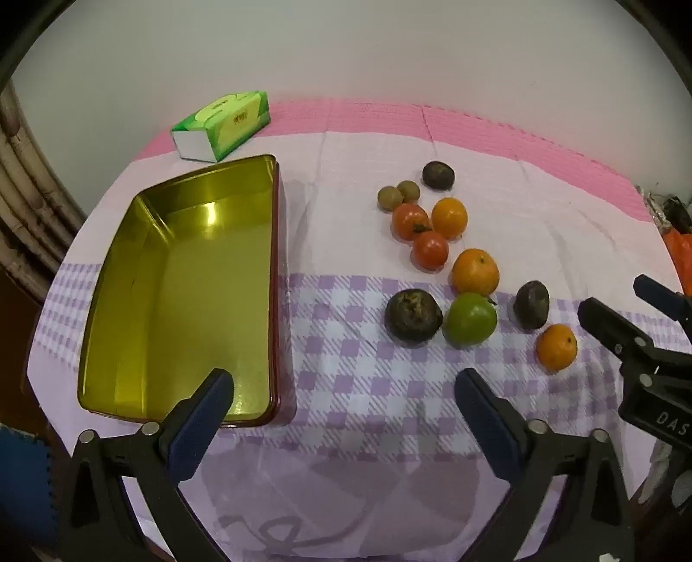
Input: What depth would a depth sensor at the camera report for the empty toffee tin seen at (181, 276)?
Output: 22.0 cm
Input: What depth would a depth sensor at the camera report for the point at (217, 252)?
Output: 23.1 cm
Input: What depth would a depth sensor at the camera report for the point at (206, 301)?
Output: 20.7 cm
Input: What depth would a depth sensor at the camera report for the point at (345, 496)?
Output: 13.7 cm
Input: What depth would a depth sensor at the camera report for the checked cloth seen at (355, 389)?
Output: 17.3 cm
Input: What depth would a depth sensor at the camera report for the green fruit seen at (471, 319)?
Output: 16.5 cm
